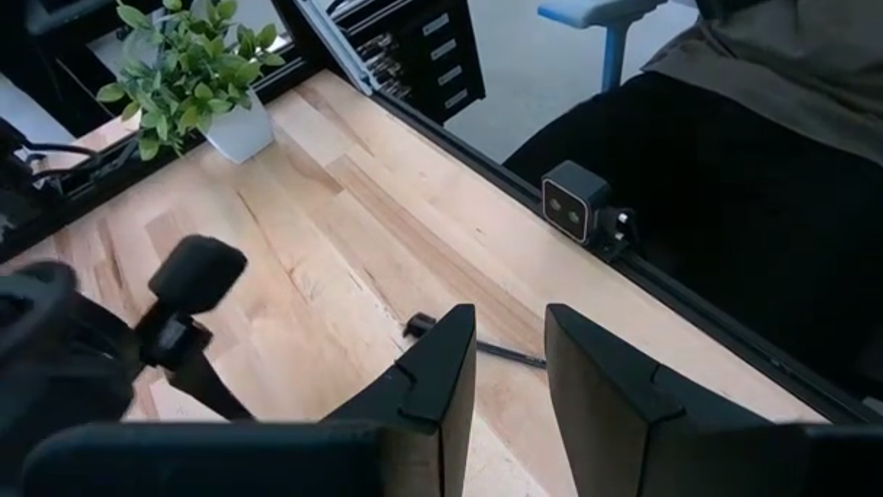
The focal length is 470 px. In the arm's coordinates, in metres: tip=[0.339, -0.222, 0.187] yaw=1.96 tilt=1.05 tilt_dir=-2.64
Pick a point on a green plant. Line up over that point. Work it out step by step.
Green plant: at (182, 89)
Where the gripper would land: below the picture
Offset right in the picture: about -0.295 m
Offset up in the picture: about 0.323 m
Picture right, in the arm's axes = (cos(yaw), sin(yaw)) = (cos(1.96), sin(1.96)) = (-0.379, 0.925)
Picture up, in the arm's axes = (-sin(yaw), cos(yaw)) = (-0.925, -0.379)
Move = offset right * picture right + offset up * picture up = -0.295 * (-0.379, 0.925) + 0.323 * (-0.925, -0.379) = (-0.187, -0.395) m
Target = tip + move = (0.339, -0.222) + (-0.187, -0.395) = (0.152, -0.617) m
Length of the move = sqrt((-0.187)^2 + (-0.395)^2) = 0.437 m
Lined up before moving (within 0.02 m)? 0.437 >= 0.02, so no
